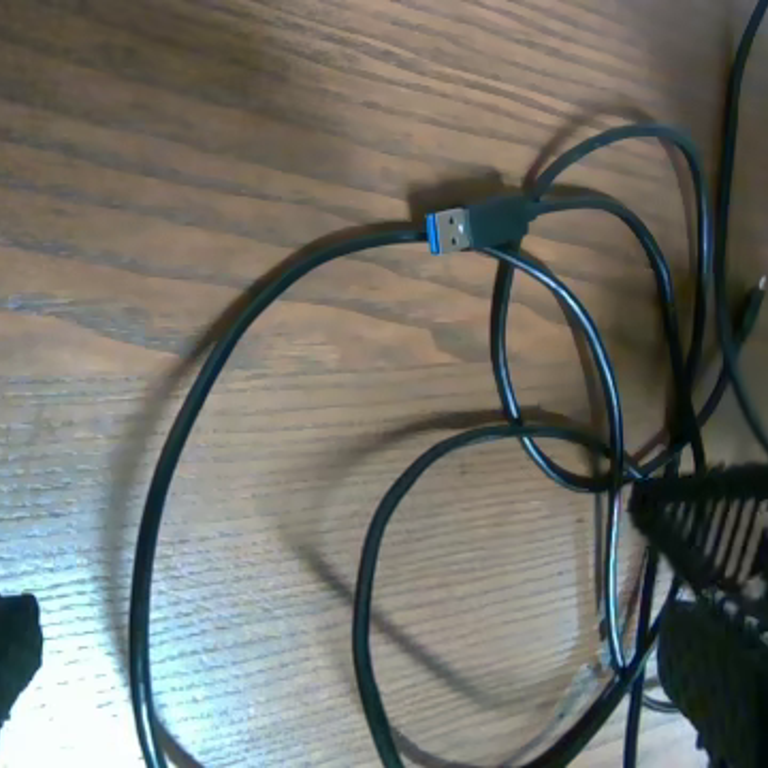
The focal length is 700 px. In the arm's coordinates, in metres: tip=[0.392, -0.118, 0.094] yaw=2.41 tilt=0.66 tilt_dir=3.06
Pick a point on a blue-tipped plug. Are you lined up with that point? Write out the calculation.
Blue-tipped plug: pixel (461, 225)
Spot straight below the gripper: (147, 488)
Offset right in the image: about 0.097 m
Offset up in the image: about 0.075 m
Image right, in the arm's axes = (cos(yaw), sin(yaw)) = (cos(2.41), sin(2.41)) = (-0.744, 0.668)
Image up, in the arm's axes = (-sin(yaw), cos(yaw)) = (-0.668, -0.744)
Move = offset right * image right + offset up * image up = 0.097 * (-0.744, 0.668) + 0.075 * (-0.668, -0.744) = (-0.122, 0.009) m
Target = tip + move = (0.392, -0.118) + (-0.122, 0.009) = (0.270, -0.109) m
Distance to move = sqrt((-0.122)^2 + 0.009^2) = 0.122 m
Lined up (within 0.02 m)? 0.122 >= 0.02, so no
